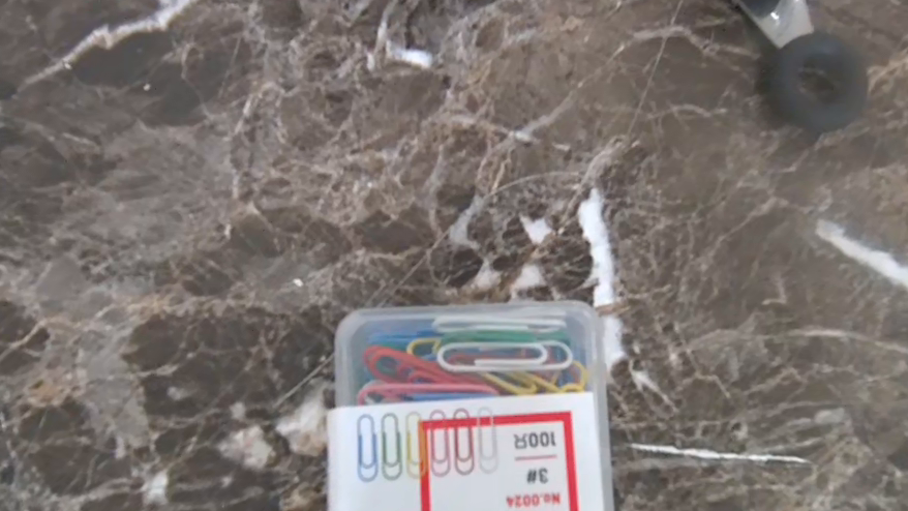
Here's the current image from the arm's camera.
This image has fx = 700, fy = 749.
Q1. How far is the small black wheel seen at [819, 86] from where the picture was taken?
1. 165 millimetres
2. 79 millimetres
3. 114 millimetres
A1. 1

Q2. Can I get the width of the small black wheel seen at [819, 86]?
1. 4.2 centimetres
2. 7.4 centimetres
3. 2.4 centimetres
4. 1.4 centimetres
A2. 3

